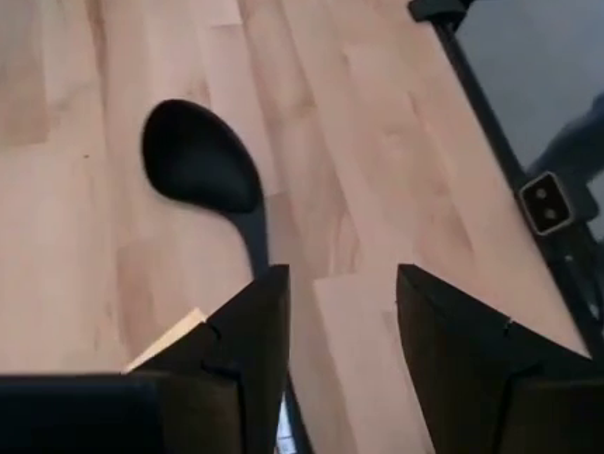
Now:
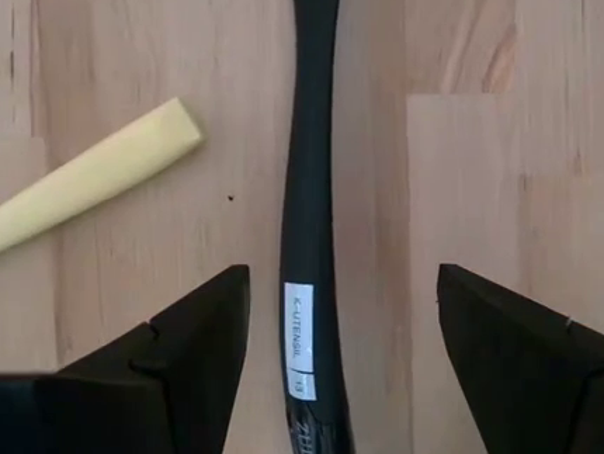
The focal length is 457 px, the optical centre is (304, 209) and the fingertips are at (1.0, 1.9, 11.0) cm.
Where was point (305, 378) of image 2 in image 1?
[288, 442]
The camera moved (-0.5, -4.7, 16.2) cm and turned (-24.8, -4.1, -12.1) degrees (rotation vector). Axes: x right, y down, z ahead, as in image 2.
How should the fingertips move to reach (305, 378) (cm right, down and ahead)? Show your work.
Match in image 1: (288, 442)
Lens distortion: small
Without the rotation = (288, 442) rotated by (24.8, 4.1, 12.1) degrees = (297, 224)
Parallax in y = 224 − 378 = -154 px
Pixels from centre = 224 − 209 = 15 px
Depth = (focal length × move down − pixels from centre × move ahead) / parallax = (457 × (-4.7) − 15 × 16.2) / (-154) = (-2147.9 − 243) / (-154) = -2390.9 / (-154) = 15.5 cm
Right of the camera = (x − centre x) × depth / focal length = (305 − 304) × 15.5 / 457 = 0.0 cm
Down from the camera = (y − centre y) × depth / focal length = (378 − 209) × 15.5 / 457 = 5.7 cm
From the fingertips = (right, down, depth) − fingertips = (0.0, 5.7, 15.5) − (1.0, 1.9, 11.0) = (-1.0, 3.8, 4.5) cm
Between the fingers? no
